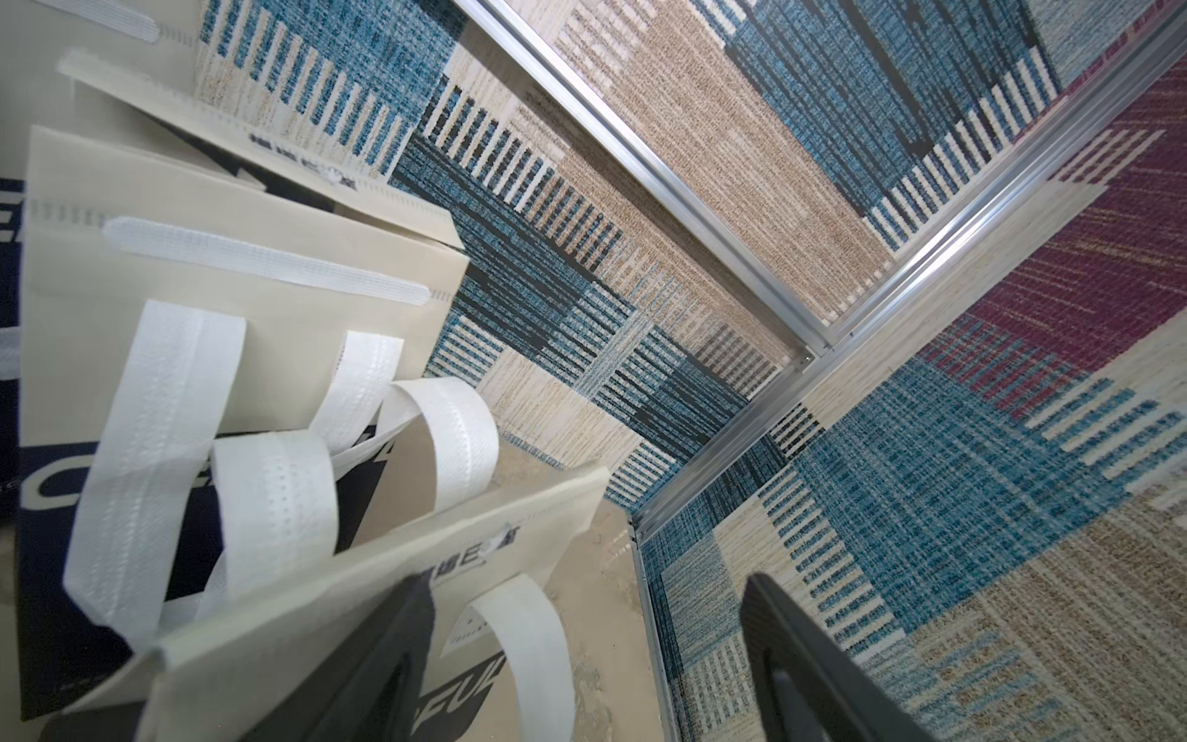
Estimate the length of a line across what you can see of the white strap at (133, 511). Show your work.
Real size ~ 10.9 cm
Opposite edges: (99, 624), (196, 309)
Apparent size = sqrt((196 - 99)**2 + (624 - 309)**2) = 330 px
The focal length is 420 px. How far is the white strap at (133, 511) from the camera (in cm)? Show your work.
Depth = focal length * real size / apparent size = 420 * 10.9 / 330 = 13.9 cm
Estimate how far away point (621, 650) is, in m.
0.480
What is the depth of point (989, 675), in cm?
32.2
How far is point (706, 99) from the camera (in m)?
0.444
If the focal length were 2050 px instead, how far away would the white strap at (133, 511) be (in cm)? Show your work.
Depth = focal length * real size / apparent size = 2050 * 10.9 / 330 = 67.7 cm
